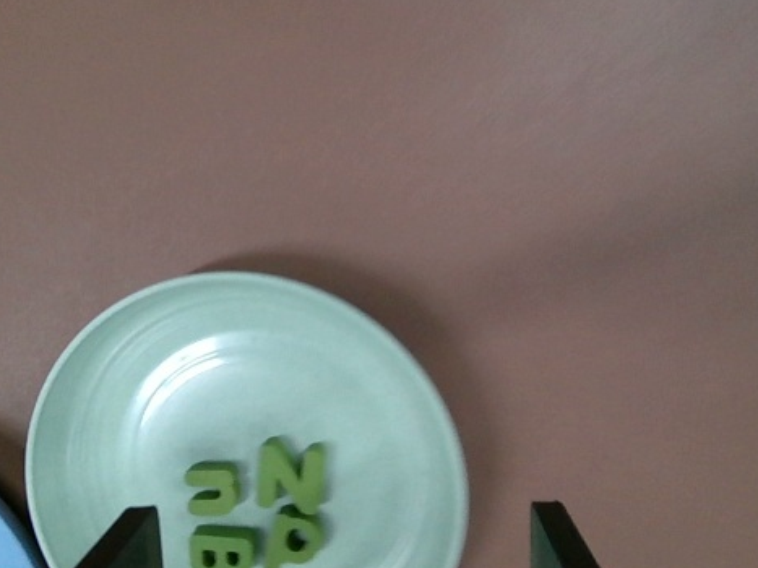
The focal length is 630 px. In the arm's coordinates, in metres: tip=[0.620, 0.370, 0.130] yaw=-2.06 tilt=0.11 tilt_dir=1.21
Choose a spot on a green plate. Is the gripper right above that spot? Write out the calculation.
Green plate: pixel (369, 377)
Where the gripper would land: (389, 383)
Offset right in the image: about -0.009 m
Offset up in the image: about 0.002 m
Image right, in the arm's axes = (cos(yaw), sin(yaw)) = (cos(-2.06), sin(-2.06)) = (-0.470, -0.883)
Image up, in the arm's axes = (-sin(yaw), cos(yaw)) = (0.883, -0.470)
Move = offset right * image right + offset up * image up = -0.009 * (-0.470, -0.883) + 0.002 * (0.883, -0.470) = (0.006, 0.007) m
Target = tip + move = (0.620, 0.370) + (0.006, 0.007) = (0.626, 0.377) m
Distance to move = sqrt(0.006^2 + 0.007^2) = 0.009 m
Lined up (within 0.02 m)? 0.009 < 0.02, so yes
